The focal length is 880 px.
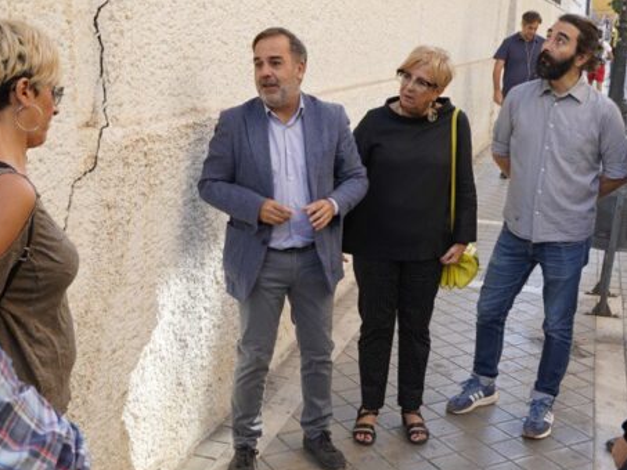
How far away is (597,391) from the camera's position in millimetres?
4998

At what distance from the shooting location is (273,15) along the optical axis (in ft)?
15.7

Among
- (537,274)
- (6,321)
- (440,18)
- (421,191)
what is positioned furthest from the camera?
(440,18)

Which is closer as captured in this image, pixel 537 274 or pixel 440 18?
pixel 537 274

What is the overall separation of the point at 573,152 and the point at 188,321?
80.0 inches

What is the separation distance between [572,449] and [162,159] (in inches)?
94.9

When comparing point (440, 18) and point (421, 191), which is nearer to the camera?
point (421, 191)

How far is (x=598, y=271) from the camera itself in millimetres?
7391

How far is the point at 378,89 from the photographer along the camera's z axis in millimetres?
7009

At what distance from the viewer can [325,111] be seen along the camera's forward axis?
3.91 m

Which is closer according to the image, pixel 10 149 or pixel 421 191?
pixel 10 149

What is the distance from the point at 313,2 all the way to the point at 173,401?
269 centimetres

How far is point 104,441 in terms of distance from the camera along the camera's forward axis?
3.35 metres

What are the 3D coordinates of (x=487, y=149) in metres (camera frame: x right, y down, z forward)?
(2.65, -1.30, 13.55)

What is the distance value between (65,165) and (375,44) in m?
4.49

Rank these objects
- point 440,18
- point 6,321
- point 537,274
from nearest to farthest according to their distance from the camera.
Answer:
point 6,321, point 537,274, point 440,18

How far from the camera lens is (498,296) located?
4.60 meters

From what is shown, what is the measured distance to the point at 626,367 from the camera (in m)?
5.39

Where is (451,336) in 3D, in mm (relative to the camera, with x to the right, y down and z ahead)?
(901, 665, 5783)

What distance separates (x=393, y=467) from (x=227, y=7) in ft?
7.52

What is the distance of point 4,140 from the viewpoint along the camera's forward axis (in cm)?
211

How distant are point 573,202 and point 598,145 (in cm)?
30

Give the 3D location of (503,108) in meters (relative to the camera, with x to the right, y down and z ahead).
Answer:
(0.99, -0.66, 4.67)
